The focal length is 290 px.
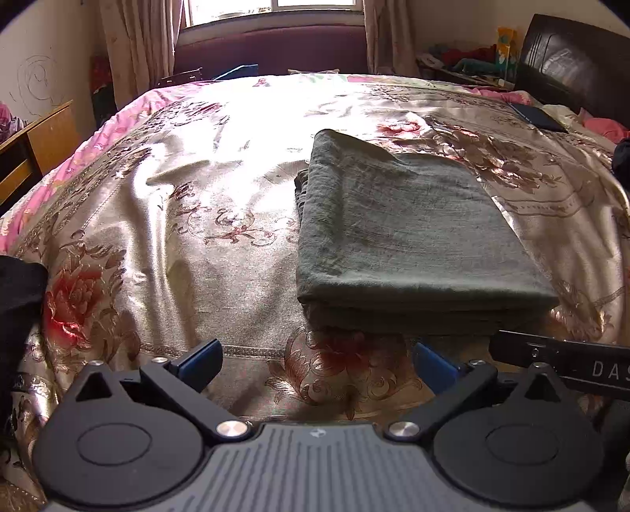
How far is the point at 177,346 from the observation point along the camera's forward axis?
187 mm

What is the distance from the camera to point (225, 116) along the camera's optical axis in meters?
0.539

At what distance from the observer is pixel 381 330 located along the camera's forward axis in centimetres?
19.2

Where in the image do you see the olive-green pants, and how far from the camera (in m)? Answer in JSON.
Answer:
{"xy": [406, 232], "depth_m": 0.224}

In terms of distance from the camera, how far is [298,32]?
1.533 metres

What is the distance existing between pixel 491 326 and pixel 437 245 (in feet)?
0.250

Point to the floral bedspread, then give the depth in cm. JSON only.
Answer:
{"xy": [189, 221], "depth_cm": 27.0}

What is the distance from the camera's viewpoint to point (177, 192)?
0.309 m

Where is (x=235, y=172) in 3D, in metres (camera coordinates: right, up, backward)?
(-0.096, 0.120, -0.331)

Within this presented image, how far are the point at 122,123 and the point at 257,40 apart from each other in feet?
4.661

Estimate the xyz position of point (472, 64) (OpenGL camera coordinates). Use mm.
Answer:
(966, 1276, -1270)

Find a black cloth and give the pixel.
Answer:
[16,299]

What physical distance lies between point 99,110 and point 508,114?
99.25 inches

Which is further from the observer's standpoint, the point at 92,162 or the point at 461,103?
the point at 461,103

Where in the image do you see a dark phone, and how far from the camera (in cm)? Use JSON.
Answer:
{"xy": [540, 118], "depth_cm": 68.8}

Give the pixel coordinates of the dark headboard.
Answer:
(575, 63)

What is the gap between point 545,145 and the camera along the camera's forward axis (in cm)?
47.1

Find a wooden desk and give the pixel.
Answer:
[36, 138]

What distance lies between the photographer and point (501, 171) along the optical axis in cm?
36.2

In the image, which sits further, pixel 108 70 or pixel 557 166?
pixel 108 70

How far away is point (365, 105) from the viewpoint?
0.584m

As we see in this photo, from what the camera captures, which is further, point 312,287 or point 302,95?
point 302,95

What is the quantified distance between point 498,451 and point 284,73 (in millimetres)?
2192
